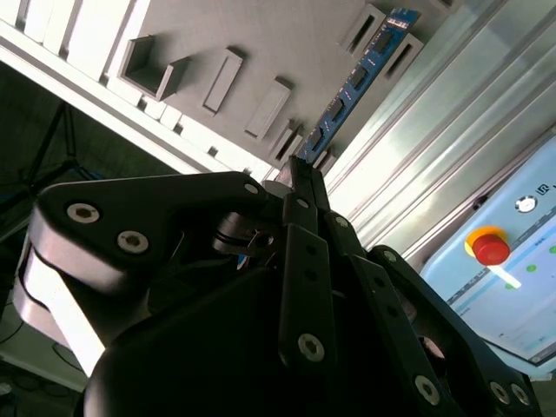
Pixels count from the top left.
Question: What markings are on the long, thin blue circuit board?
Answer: A row of dark rectangular chips

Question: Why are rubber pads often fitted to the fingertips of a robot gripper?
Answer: Rubber adds friction, so the gripper can hold things without squeezing as hard.

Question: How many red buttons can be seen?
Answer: One

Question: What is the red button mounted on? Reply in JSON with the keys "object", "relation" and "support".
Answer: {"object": "red button", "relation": "on", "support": "light blue tablet-like control panel"}

Question: Depth reading at the red stop button at pixel column 490, row 247? Reply in plain English.
Answer: The camera is separated from the red stop button at pixel column 490, row 247 by 308 millimetres.

Question: The surface at column 170, row 77 or the surface at column 69, row 393, which one's closer? Reply in plain English.
Answer: Comparing the surface at column 69, row 393 and the surface at column 170, row 77, the smaller distance from the camera belongs to the surface at column 170, row 77.

